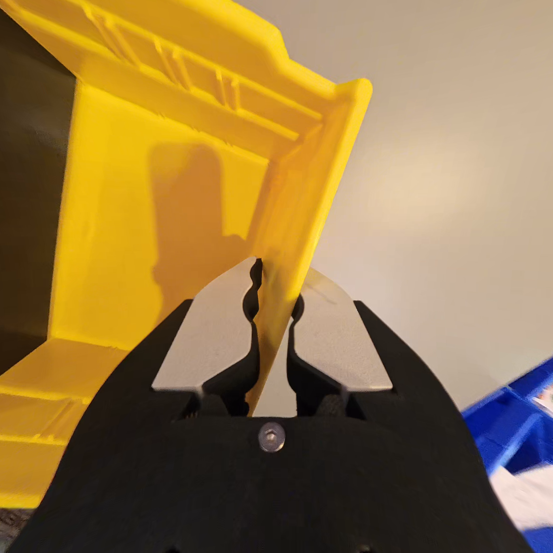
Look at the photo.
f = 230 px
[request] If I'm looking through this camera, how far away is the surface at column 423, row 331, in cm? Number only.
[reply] 25.2
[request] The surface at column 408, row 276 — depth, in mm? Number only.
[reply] 228
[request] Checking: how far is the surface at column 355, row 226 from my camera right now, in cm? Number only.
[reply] 20.4
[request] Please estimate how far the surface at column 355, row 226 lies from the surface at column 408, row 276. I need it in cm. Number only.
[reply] 7.8
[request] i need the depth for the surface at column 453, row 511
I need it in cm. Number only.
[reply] 4.0
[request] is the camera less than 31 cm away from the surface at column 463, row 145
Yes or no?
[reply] yes
